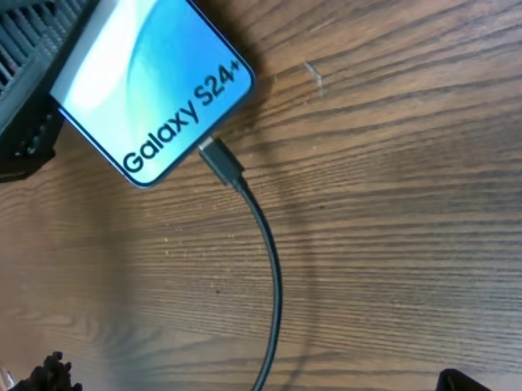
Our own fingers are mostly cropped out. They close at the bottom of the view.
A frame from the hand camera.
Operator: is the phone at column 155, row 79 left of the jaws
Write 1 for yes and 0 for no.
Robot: 1
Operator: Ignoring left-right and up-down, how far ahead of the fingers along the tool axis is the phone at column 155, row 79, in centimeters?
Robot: 12.2 centimeters
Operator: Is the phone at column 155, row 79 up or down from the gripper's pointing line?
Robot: up
